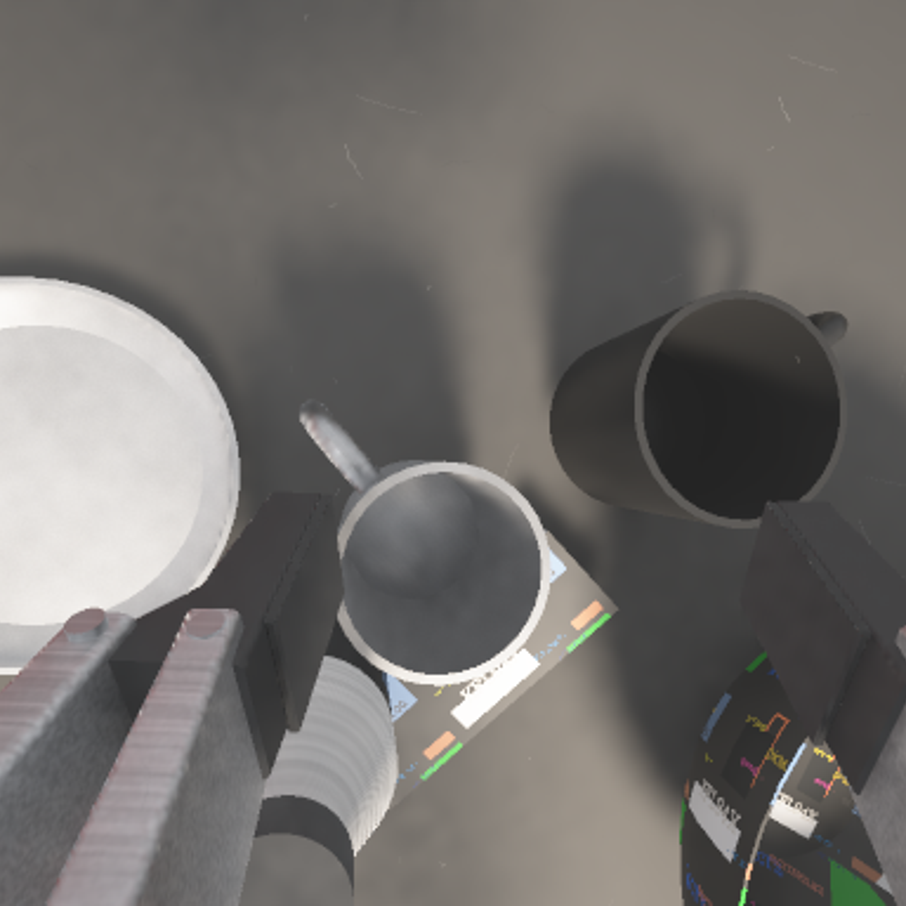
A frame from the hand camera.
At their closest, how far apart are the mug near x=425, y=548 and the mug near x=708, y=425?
About 45 mm

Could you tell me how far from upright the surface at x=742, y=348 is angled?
About 0°

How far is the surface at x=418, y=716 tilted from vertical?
About 79°

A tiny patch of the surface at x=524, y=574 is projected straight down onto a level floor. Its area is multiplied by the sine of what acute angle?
About 0°

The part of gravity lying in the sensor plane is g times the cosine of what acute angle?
About 81°

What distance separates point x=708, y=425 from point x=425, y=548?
About 153 mm

